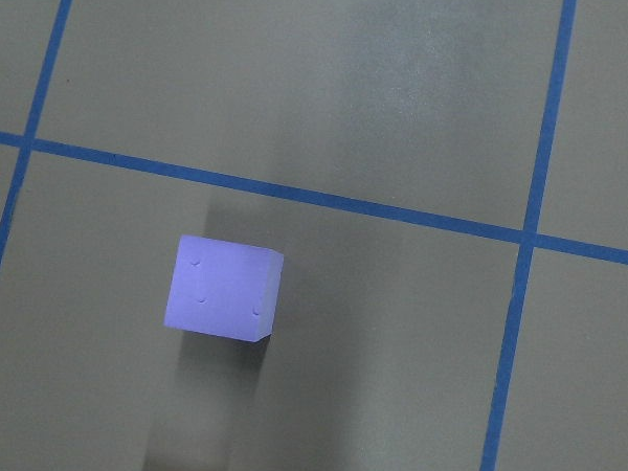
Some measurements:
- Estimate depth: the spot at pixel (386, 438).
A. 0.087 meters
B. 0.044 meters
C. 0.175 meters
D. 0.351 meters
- D
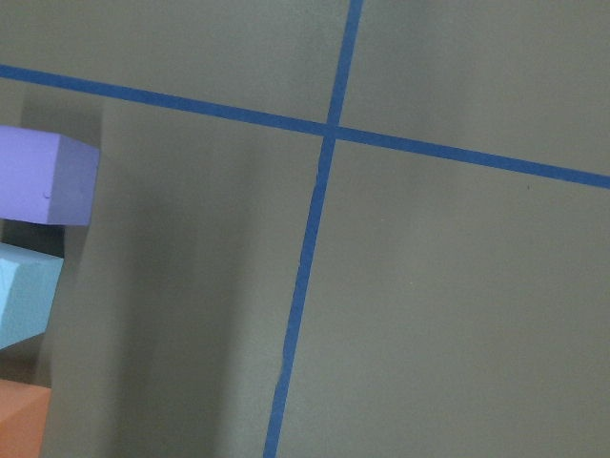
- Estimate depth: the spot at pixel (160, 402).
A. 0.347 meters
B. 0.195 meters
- A
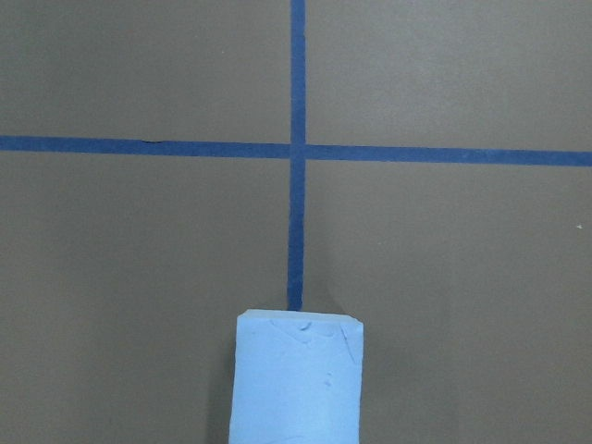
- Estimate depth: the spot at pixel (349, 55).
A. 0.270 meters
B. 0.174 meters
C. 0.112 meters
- A
